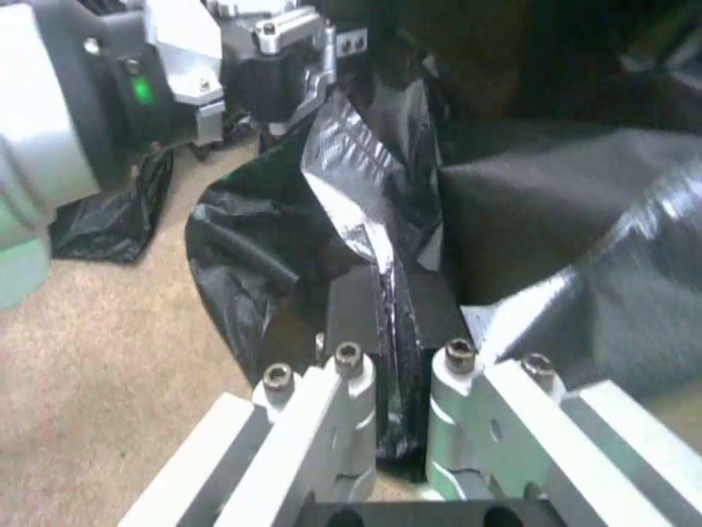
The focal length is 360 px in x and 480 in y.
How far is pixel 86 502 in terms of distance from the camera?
0.471 m

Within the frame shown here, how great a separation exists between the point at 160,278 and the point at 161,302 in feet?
0.144

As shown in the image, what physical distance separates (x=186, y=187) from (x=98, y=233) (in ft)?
0.601

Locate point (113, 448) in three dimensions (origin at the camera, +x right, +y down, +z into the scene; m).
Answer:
(-0.344, 0.200, 0.510)

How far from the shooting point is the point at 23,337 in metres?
0.586

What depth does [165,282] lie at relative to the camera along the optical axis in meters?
0.672

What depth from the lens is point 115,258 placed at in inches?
26.36

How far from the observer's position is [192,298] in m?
0.661

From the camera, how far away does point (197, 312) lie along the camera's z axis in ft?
2.116

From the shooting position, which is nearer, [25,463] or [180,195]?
[25,463]

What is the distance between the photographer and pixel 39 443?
0.510 m

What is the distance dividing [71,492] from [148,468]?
0.319ft

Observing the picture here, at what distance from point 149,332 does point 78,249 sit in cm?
19.9

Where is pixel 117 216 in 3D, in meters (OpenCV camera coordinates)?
(-0.444, -0.067, 0.669)

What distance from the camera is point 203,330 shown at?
62.7 cm

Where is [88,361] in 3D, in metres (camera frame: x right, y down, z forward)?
(-0.430, 0.119, 0.575)

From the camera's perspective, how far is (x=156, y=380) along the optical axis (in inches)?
22.49

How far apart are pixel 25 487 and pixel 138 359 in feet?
0.576

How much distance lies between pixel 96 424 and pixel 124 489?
9.9 cm

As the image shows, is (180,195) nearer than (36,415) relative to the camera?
No
